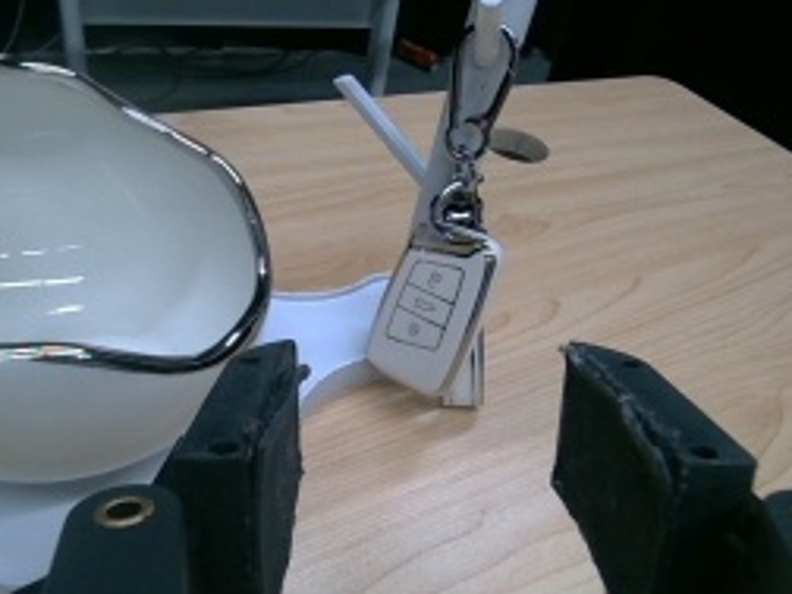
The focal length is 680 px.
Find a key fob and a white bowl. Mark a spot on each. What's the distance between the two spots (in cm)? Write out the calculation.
Key fob: at (425, 322), depth ≈ 25.9 cm
White bowl: at (23, 268), depth ≈ 24.5 cm
Offset in the image plane ≈ 14.7 cm
Depth offset = 25.9 - 24.5 = 1.4 cm
Distance = √(offset in the image plane² + depth offset²) = √(14.7² + 1.4²) = 14.8 cm
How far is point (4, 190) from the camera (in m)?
0.24
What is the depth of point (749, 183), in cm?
50.4
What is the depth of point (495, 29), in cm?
19.8
